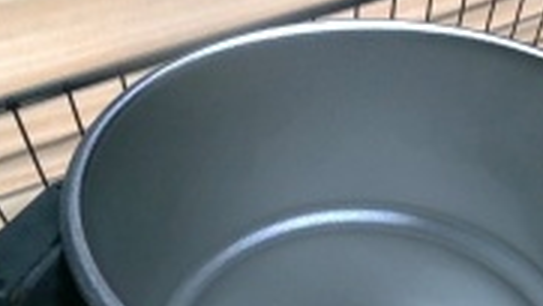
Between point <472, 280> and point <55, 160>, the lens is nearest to point <472, 280>.
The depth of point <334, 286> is 131 mm.
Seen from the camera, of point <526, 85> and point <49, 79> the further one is point <49, 79>.
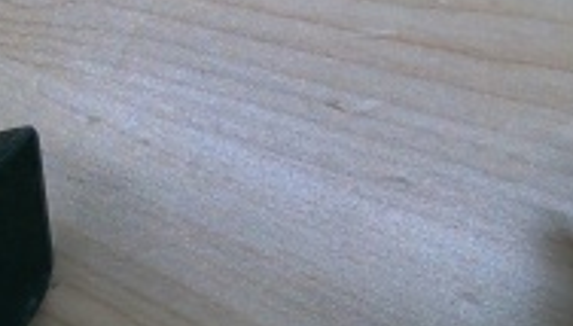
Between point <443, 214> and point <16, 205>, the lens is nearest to point <16, 205>.
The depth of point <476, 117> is 112 mm.
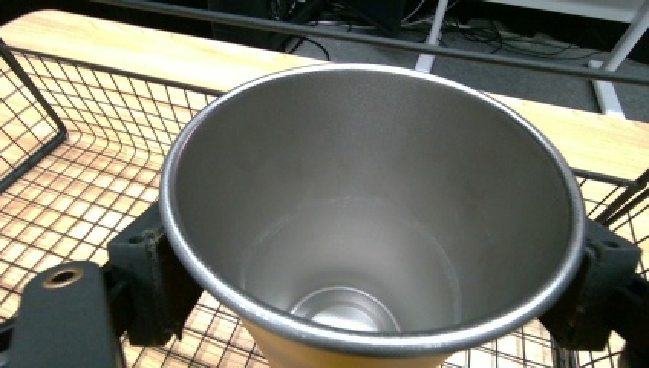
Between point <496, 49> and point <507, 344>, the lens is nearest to point <507, 344>.
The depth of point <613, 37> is 1587 mm.
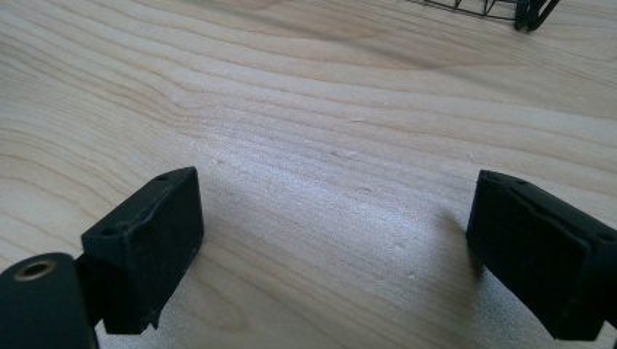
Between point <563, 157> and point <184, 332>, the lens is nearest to point <184, 332>.
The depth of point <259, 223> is 102 mm.
